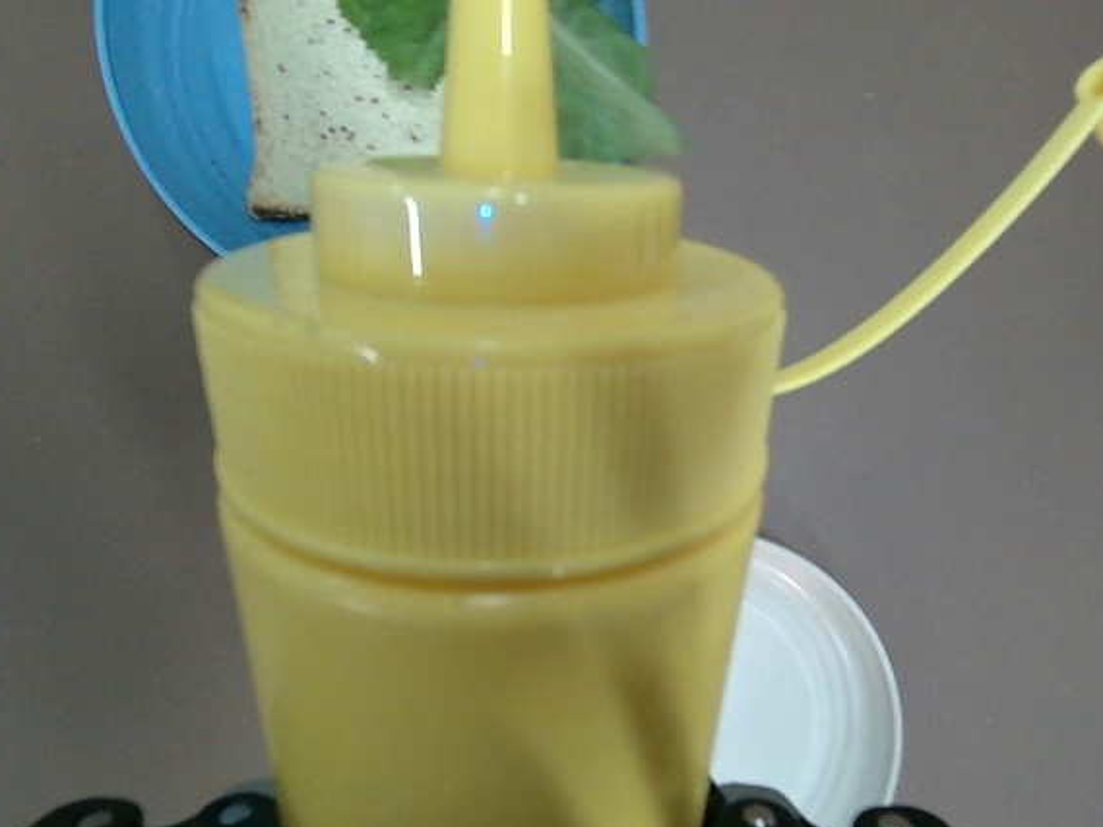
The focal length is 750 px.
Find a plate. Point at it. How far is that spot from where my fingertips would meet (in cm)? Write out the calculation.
Where the fingertips would meet: at (523, 740), depth ≈ 16.4 cm
Plate: at (169, 53), depth ≈ 27.4 cm
Ahead = object depth - fingertip depth = 27.4 - 16.4 = 11.0 cm
Right of the fingertips ≈ -13.8 cm
Down from the fingertips ≈ -21.3 cm
Distance = sqrt(ahead^2 + right^2 + down^2) = sqrt(11.0^2 + (-13.8)^2 + (-21.3)^2) = 27.7 cm
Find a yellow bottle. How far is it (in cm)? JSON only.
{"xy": [487, 392], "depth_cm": 6.1}
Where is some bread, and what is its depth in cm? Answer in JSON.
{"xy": [328, 105], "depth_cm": 28.2}
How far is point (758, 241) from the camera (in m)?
0.323
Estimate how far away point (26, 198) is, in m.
0.289
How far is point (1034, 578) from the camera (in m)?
0.358
